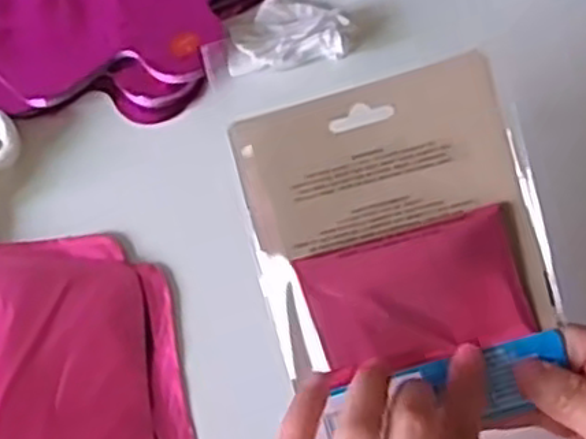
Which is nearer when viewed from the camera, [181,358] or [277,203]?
[277,203]

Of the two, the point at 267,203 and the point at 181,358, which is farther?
the point at 181,358

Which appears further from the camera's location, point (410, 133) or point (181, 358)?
point (181, 358)

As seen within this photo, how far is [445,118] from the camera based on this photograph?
35.7cm

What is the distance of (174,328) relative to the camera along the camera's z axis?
437mm

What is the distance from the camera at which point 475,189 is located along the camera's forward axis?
1.154ft

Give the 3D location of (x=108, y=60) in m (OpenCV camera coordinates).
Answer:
(-0.093, -0.081, 0.474)

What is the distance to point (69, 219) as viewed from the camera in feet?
1.517

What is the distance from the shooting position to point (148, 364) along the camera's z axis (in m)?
0.431

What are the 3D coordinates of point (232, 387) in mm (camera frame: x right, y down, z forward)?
(-29, 83, 427)

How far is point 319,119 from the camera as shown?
377 millimetres

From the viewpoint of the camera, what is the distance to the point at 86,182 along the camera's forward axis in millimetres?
469

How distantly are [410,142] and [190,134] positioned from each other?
0.149 m

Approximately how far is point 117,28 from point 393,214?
8.00 inches

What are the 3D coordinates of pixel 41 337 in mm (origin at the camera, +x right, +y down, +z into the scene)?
(-119, 57, 434)

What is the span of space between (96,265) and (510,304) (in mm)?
208

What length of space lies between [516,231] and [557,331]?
45 millimetres

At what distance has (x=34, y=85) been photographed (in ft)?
1.562

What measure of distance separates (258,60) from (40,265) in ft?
0.493

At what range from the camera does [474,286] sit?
35.3 cm

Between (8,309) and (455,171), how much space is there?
9.03 inches
